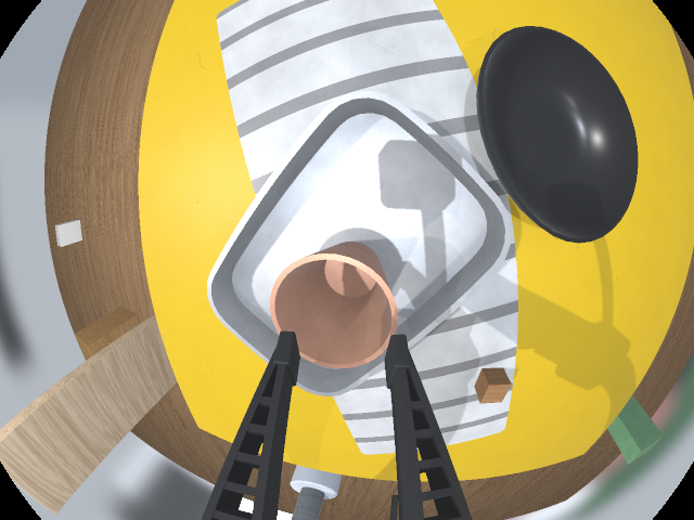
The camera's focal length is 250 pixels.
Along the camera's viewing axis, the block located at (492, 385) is 185 millimeters out.
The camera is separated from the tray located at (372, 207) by 183 millimeters.
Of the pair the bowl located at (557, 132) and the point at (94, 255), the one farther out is the point at (94, 255).
